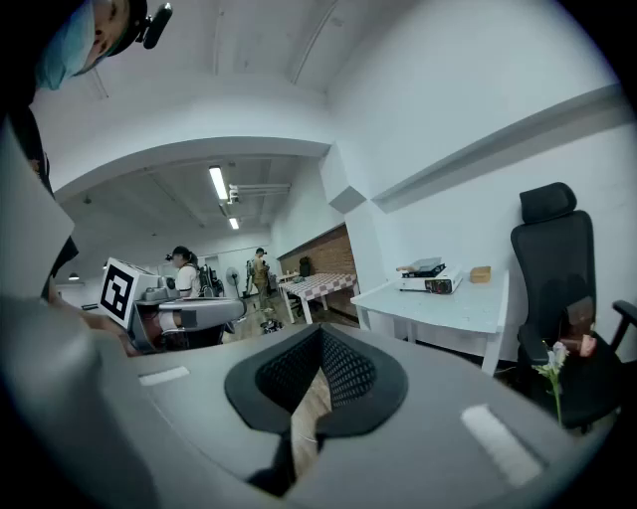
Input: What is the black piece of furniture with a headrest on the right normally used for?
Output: Sitting on
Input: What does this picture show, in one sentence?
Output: It shows a fisheye view from a gripper in a white-walled room with tables, an office chair, flowers and several people.
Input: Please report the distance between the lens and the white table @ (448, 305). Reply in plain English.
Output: Looks like 48.2 centimeters.
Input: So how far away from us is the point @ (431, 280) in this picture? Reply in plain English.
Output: Roughly 63.6 centimeters.
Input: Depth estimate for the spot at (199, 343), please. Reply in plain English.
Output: That's 11.4 centimeters.
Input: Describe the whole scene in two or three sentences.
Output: A wide fisheye view shows a bright indoor workspace with white walls, tables and ceiling lights. A black office chair with flowers by its seat stands on the right, next to a table with a few items on it. Someone in a face mask leans in at the upper left, and other people are further back in the room.
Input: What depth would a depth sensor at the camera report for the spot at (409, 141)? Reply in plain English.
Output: It's roughly 80.8 centimeters from the lens.
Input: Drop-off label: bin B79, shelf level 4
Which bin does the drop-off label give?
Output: Bin B79
